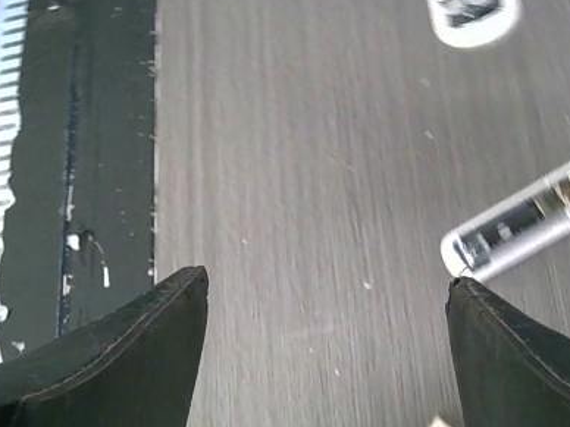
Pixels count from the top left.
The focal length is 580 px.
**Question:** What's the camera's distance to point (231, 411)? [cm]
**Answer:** 32

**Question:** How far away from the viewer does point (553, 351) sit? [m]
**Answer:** 0.09

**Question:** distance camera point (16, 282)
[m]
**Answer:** 0.37

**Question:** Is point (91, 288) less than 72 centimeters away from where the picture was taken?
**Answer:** yep

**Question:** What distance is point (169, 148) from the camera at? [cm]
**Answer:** 37

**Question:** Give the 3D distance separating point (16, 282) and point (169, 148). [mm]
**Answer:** 127

